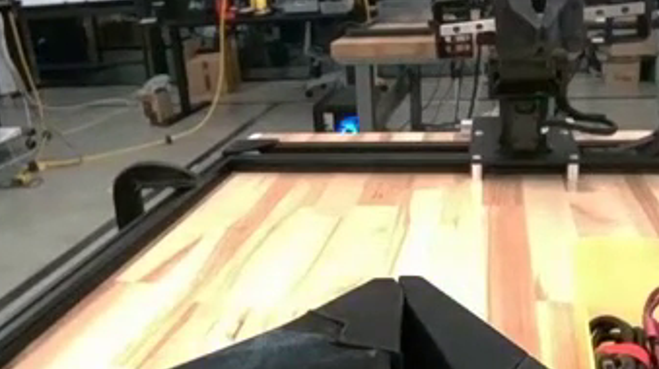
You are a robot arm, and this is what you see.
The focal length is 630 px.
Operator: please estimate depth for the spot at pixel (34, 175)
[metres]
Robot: 3.67 metres.
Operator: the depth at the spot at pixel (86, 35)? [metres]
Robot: 5.22 metres.
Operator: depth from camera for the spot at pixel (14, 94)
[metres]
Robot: 4.92 metres.
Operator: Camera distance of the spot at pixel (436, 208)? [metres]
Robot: 0.66 metres.
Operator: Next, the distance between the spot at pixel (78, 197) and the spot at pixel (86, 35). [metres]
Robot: 2.43 metres.
